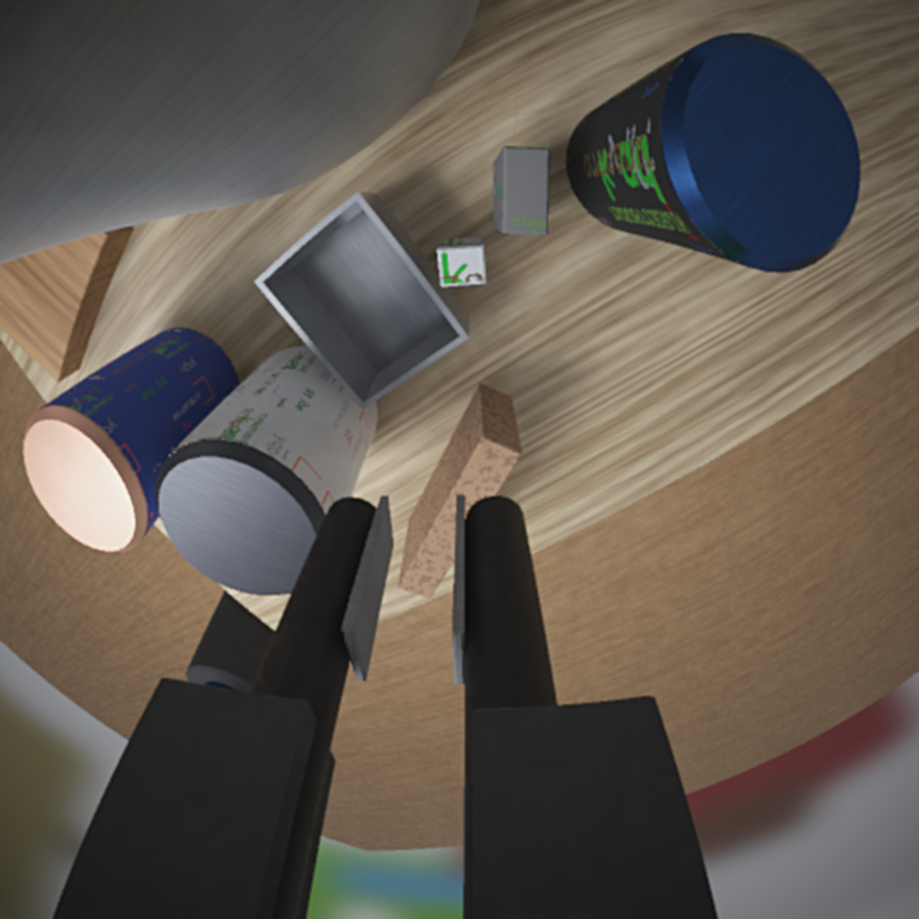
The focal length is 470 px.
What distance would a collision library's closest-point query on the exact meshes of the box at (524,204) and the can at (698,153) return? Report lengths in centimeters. 1.8
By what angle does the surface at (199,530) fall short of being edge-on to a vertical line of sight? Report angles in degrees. 90
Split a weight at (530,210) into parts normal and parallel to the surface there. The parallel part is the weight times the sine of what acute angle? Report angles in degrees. 0
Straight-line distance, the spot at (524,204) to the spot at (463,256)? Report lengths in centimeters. 3.3
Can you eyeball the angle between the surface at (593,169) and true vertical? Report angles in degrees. 0
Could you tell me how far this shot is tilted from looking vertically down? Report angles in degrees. 31
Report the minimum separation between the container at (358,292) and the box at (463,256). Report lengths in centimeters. 0.5
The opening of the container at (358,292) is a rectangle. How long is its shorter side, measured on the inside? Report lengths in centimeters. 5.3
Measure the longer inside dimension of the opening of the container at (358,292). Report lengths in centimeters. 7.0
